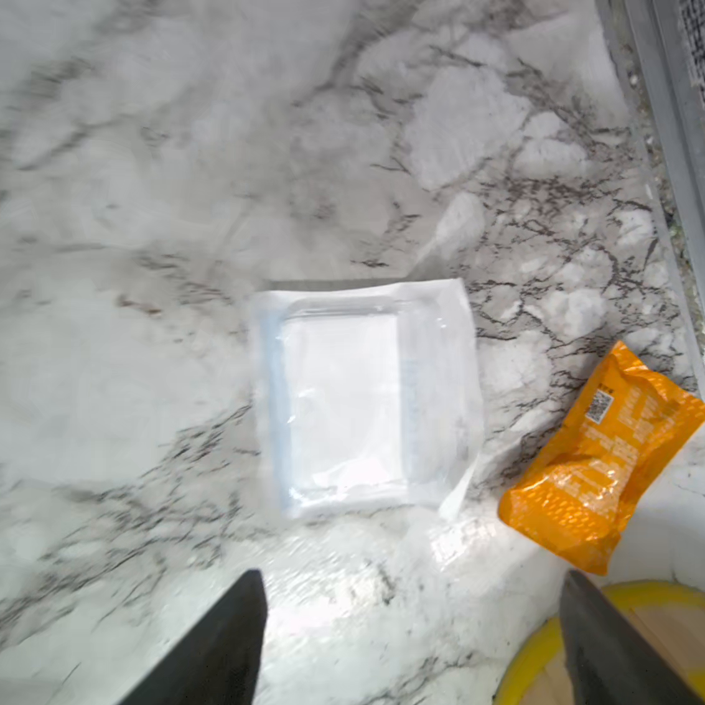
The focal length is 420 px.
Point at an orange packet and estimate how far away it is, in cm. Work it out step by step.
Location: (602, 452)
Opposite edges: (544, 548), (668, 378)
Span in pixels = √((668 − 544)² + (548 − 378)²) = 210 px
Physical span ≈ 9.6 cm
Depth = focal length × physical span / span in pixels = 420 × 9.6 / 210 = 19.2 cm
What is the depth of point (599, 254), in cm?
20.3
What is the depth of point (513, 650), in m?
0.218
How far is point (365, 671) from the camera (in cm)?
21.0
